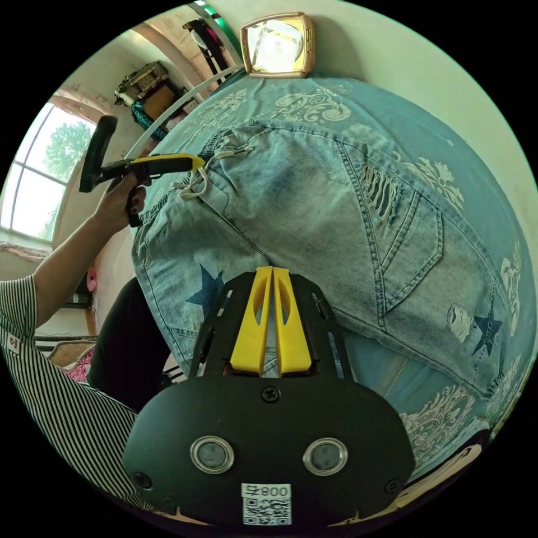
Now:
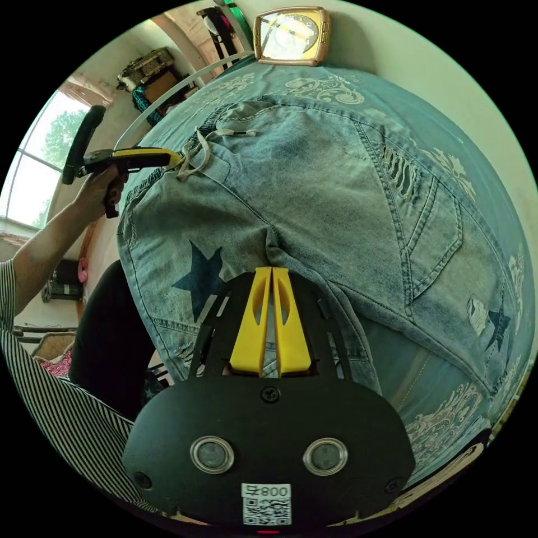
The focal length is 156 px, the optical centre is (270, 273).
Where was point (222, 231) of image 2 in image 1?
[224, 258]
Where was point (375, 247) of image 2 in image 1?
[351, 268]
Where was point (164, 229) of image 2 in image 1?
[176, 252]
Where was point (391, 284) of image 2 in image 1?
[365, 299]
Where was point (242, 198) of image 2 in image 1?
[239, 229]
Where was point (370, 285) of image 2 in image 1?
[346, 301]
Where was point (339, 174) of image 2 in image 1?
[321, 203]
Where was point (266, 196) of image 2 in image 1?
[259, 228]
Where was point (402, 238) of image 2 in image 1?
[377, 258]
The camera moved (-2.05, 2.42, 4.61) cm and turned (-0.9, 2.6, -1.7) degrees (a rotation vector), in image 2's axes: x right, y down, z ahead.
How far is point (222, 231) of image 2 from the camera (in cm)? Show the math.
Same point in image 1: (224, 258)
Lens distortion: small
Without the rotation = (224, 258) rotated by (0.9, -2.6, 1.7) degrees = (217, 254)
Parallax in y = 254 − 231 = 23 px
Pixels from centre = 254 − 273 = -19 px
Depth = (focal length × move down − pixels from centre × move ahead) ÷ parallax = (156 × 2.42 − (-19) × 4.61) ÷ 23 = (377.52 − (-87.59)) ÷ 23 = 465.11 ÷ 23 = 20.2 cm
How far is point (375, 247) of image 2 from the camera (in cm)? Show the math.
Same point in image 1: (351, 268)
Lens distortion: too large to triangulate
Depth by eye ≈ 15.6 cm
